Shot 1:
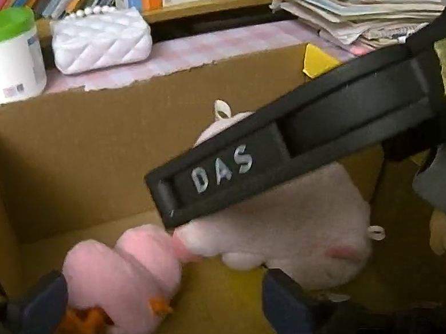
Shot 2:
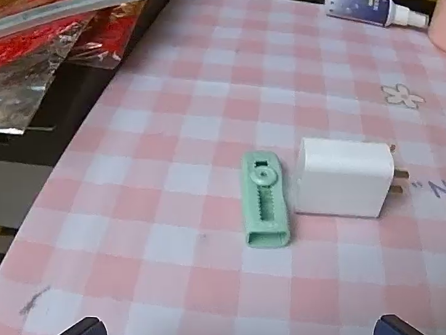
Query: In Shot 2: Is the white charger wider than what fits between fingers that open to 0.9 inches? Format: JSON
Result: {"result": true}
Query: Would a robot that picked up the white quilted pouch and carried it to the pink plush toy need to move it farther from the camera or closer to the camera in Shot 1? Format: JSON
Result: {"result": "closer"}
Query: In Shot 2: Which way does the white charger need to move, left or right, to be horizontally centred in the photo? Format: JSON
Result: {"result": "left"}
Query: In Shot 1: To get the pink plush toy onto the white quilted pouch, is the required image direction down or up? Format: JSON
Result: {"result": "up"}
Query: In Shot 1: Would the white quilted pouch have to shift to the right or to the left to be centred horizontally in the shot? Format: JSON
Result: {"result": "right"}
